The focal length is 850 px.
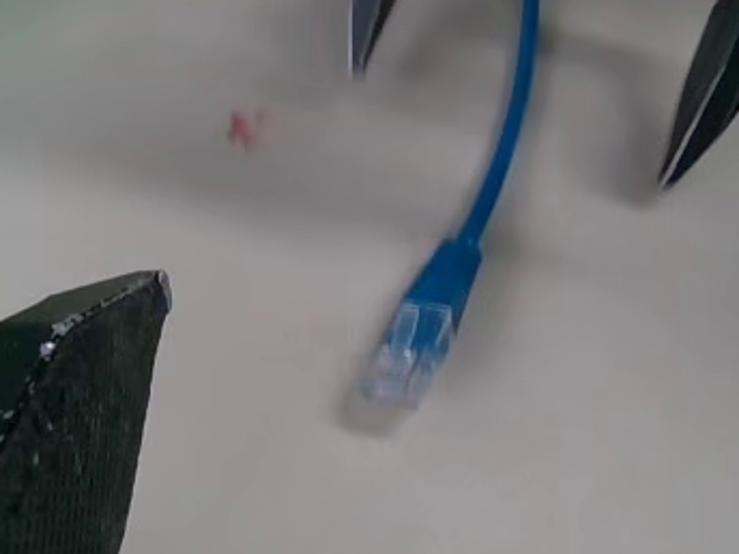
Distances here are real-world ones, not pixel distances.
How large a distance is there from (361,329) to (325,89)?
6.9 cm

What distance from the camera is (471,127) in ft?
0.68

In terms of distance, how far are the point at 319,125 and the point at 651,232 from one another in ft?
0.27

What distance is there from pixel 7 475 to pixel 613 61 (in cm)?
19.7

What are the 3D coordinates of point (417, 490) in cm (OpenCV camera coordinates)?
(0.9, 3.9, 15.7)

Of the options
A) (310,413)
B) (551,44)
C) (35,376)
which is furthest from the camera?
(551,44)

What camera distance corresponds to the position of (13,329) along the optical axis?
0.245 feet

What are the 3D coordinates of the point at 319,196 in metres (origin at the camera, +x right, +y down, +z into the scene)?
(-0.011, -0.018, 0.193)

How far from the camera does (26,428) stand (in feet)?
0.22

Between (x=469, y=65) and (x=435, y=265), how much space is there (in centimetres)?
6.7

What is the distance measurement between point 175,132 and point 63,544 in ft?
0.46

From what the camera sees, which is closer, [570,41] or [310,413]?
[310,413]

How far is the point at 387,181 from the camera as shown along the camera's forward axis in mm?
197

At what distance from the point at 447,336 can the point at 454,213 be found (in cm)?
3.5

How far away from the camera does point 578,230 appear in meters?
0.19

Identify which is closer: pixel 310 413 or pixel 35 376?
pixel 35 376

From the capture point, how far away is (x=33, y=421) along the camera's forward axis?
0.07m

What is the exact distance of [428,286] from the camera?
0.17 m

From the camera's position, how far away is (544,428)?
16.4 centimetres

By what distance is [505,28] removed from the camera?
0.742 ft

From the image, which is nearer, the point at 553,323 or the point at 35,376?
the point at 35,376

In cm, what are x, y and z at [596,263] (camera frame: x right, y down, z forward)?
(5.0, -0.3, 18.7)

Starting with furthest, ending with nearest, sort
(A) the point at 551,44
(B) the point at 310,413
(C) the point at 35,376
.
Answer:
(A) the point at 551,44
(B) the point at 310,413
(C) the point at 35,376
